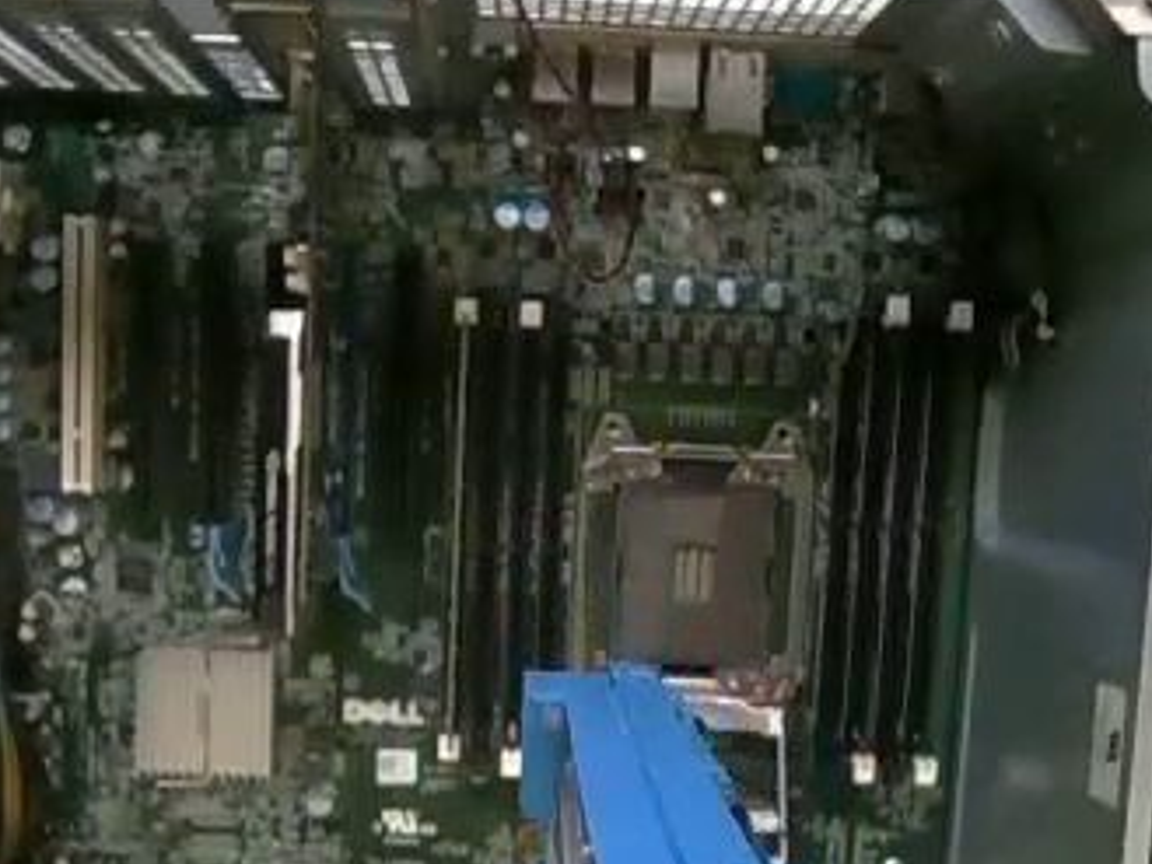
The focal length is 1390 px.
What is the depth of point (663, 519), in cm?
45.7
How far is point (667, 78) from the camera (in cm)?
42.2
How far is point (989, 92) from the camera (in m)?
0.385
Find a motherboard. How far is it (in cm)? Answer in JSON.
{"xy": [383, 411], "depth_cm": 45.1}
